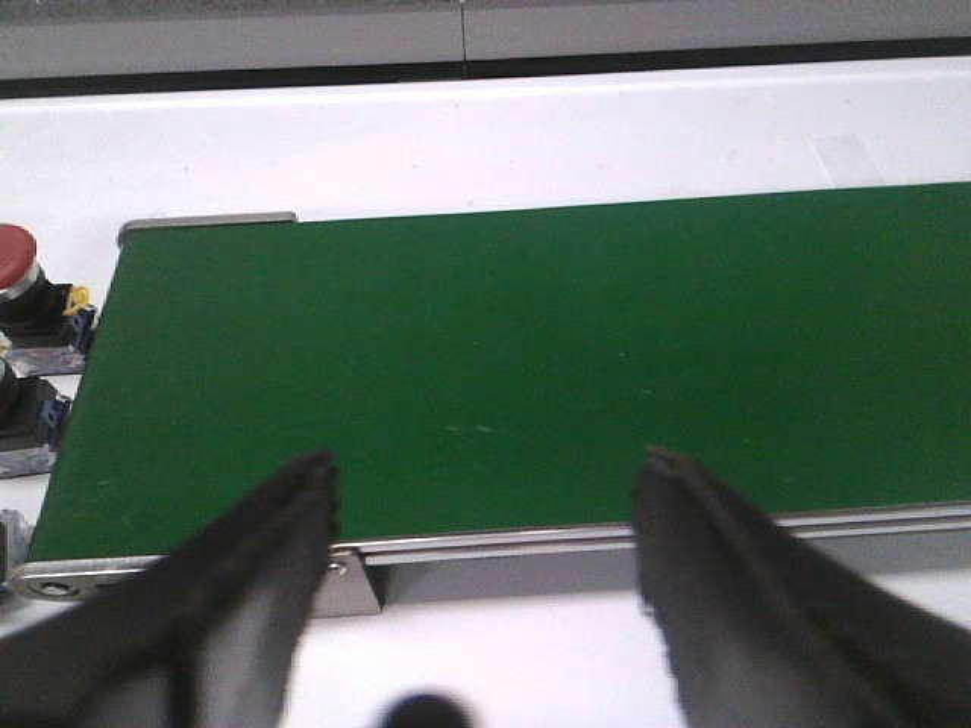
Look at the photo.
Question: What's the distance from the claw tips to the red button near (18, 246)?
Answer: 29.8 centimeters

